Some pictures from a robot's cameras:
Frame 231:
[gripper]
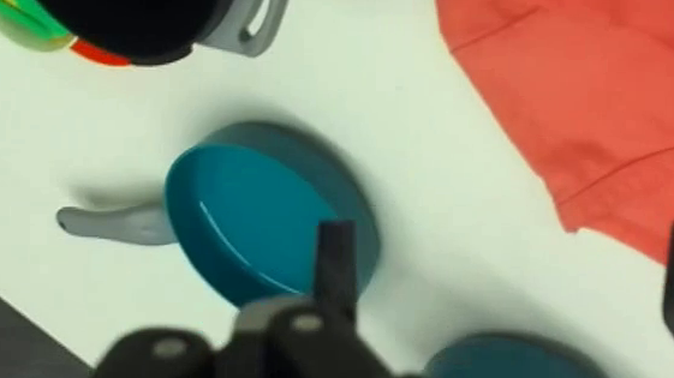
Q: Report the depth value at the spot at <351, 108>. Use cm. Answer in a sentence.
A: It's 39.8 centimetres away.
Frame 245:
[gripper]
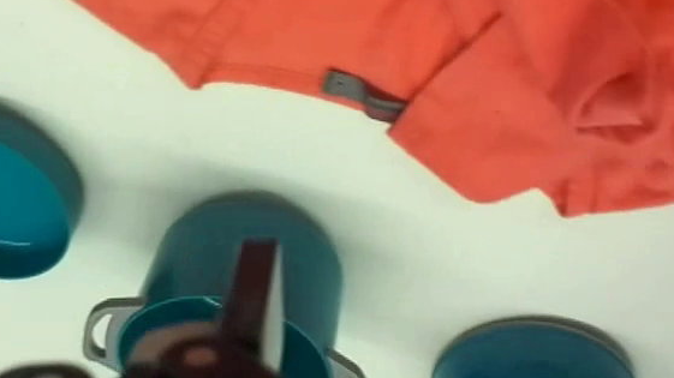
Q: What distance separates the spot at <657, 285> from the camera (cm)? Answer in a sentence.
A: It's about 49.7 centimetres away.
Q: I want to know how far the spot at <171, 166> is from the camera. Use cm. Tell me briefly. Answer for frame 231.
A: Close to 43.9 centimetres.
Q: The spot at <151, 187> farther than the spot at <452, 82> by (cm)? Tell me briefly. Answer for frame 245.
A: 9.1 centimetres.
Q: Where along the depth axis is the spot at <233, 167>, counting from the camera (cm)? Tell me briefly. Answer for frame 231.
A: Looks like 44.9 centimetres.
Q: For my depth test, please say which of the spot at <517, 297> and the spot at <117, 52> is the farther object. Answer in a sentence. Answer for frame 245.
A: The spot at <517, 297> is further.
